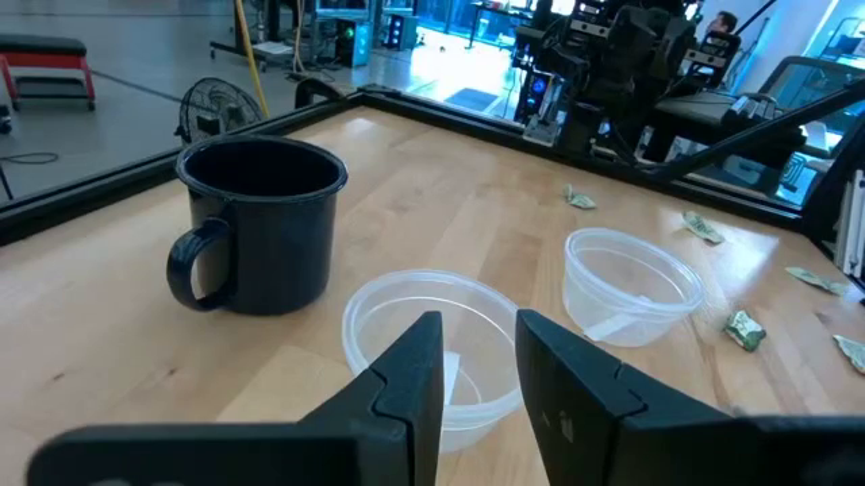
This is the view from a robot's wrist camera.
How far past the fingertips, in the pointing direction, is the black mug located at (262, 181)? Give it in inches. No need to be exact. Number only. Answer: 9
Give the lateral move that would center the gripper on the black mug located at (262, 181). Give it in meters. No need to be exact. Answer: left 0.14
